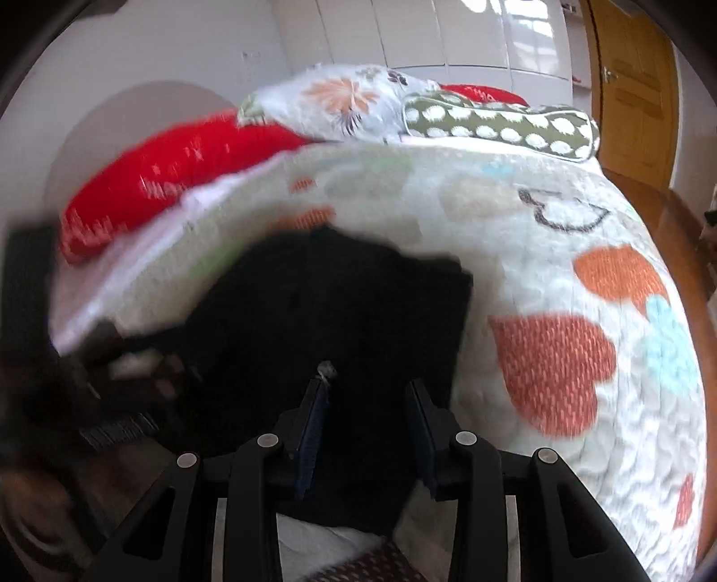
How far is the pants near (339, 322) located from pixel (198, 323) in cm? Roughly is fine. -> 10cm.
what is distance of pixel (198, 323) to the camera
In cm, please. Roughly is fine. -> 16cm.
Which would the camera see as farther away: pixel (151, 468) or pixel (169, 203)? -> Pixel (169, 203).
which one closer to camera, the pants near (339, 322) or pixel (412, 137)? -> The pants near (339, 322).
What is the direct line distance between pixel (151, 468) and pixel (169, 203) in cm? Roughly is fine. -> 73cm.
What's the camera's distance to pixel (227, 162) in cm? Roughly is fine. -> 58cm.
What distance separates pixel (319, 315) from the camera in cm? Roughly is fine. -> 14cm.
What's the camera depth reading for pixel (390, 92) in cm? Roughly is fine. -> 54cm.
